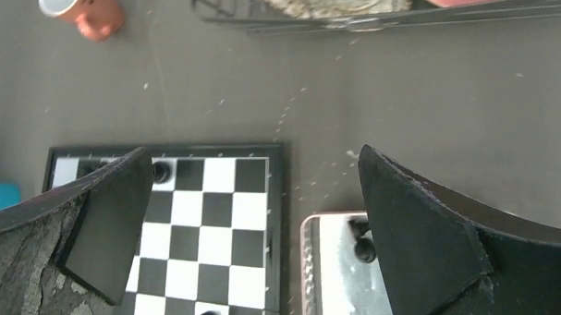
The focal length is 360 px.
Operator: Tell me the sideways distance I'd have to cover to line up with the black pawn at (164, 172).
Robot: 10.6 centimeters left
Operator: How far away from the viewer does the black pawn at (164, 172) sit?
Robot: Roughly 39.3 centimeters
